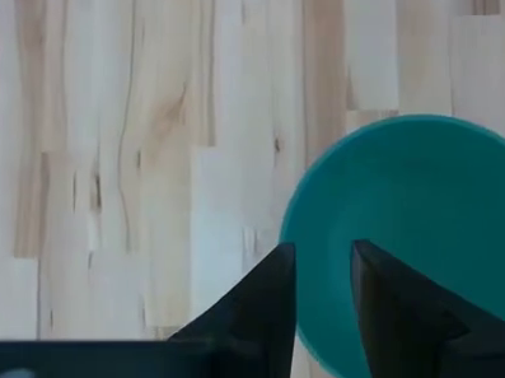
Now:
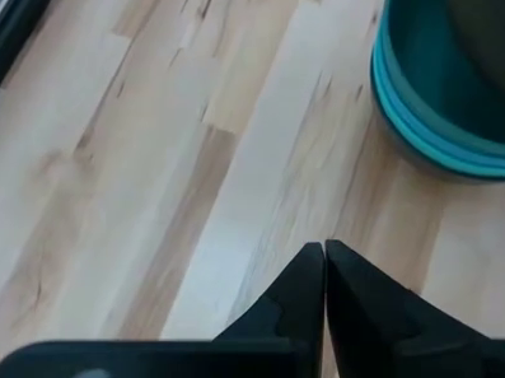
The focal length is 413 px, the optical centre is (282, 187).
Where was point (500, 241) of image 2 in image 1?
hidden
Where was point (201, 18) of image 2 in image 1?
[98, 209]
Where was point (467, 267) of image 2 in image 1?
out of view
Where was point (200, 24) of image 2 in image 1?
[99, 217]
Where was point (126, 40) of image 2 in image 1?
[32, 261]
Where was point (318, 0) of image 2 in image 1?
[211, 144]
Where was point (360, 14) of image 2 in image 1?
[261, 146]
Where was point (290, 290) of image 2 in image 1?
on the gripper
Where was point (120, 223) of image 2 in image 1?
out of view
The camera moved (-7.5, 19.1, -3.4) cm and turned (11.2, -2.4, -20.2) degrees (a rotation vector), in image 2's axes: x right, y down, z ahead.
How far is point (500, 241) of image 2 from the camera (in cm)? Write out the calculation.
Match in image 1: hidden, so can't triangulate
Depth by eye ≈ 31.9 cm
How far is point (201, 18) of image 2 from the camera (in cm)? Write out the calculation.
Match in image 1: (98, 209)
Lens distortion: small
Without the rotation = (98, 209) rotated by (-11.2, 2.4, 20.2) degrees = (105, 226)
Disparity in y = 226 - 18 = 208 px
Pixels from centre = 226 - 187 = 39 px
Depth = (focal length * move down - pixels from centre * move ahead) / disparity = (413 * 19.1 - 39 * (-3.4)) / 208 = (7888.3 - (-132.6)) / 208 = 8020.9 / 208 = 38.6 cm
